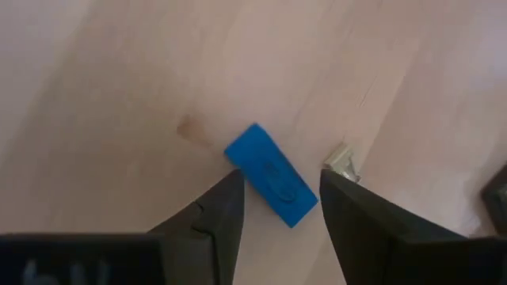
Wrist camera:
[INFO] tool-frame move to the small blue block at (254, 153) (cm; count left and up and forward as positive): (0.9, 1.0, 1.2)
